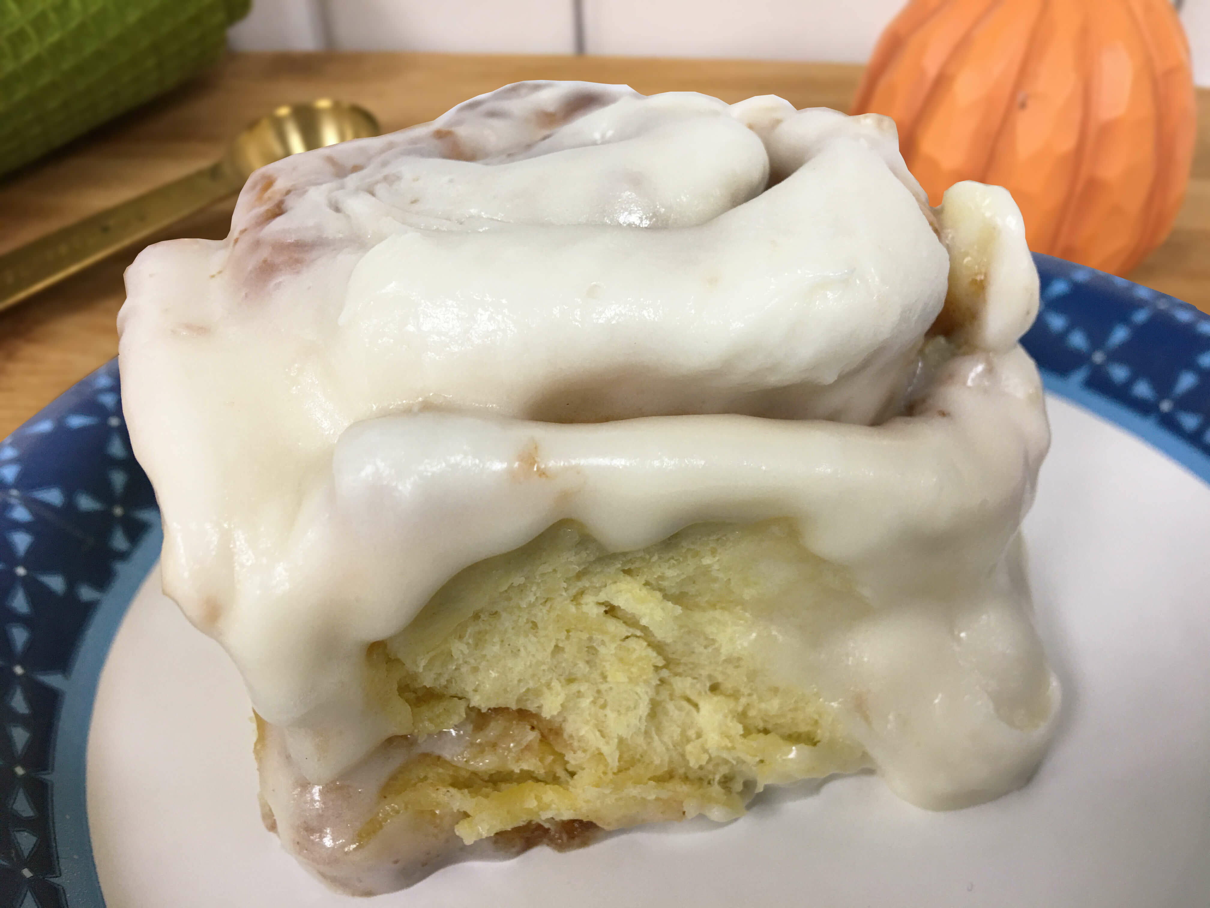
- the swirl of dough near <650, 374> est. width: 0.090 m.
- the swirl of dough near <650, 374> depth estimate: 0.132 m.
